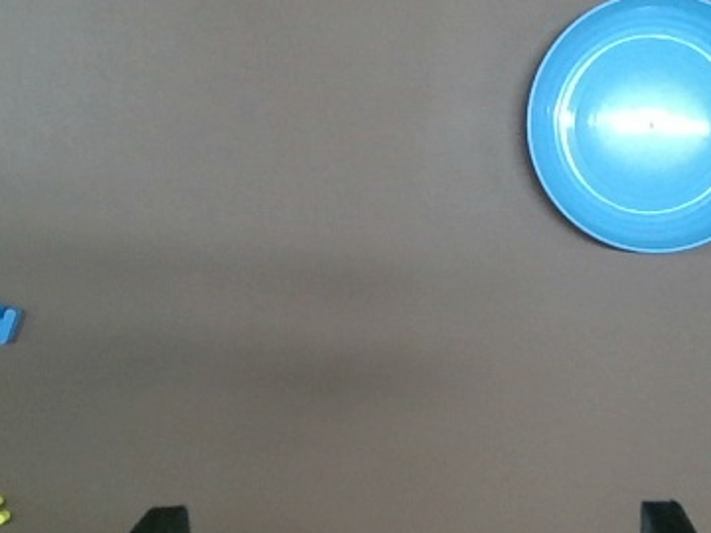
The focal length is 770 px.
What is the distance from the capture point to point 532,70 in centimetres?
57.8

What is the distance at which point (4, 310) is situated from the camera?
0.667m

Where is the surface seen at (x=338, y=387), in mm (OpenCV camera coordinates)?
(-12, 98, 634)

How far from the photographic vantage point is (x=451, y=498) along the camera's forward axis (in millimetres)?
629

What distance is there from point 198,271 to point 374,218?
0.490 ft

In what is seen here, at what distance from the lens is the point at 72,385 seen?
67.2cm

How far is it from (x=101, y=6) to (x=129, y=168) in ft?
0.425

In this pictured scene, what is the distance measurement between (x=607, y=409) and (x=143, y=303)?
386mm

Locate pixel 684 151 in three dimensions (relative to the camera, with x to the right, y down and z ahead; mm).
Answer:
(254, -89, 559)

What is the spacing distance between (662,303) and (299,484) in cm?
33.1

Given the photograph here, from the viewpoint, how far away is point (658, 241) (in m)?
0.559

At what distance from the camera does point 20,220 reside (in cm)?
66.2

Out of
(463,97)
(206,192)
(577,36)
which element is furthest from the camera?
(206,192)

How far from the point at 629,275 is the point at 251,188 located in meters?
0.308

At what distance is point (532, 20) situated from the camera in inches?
22.61

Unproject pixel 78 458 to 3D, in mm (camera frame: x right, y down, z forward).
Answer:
(-227, 159, 680)

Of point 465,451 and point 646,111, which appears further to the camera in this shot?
point 465,451

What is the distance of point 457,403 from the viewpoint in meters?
0.619

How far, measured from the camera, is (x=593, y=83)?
1.858ft

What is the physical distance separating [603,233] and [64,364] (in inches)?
17.73

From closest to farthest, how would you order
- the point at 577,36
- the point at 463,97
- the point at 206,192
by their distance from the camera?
the point at 577,36
the point at 463,97
the point at 206,192

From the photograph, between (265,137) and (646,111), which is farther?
(265,137)
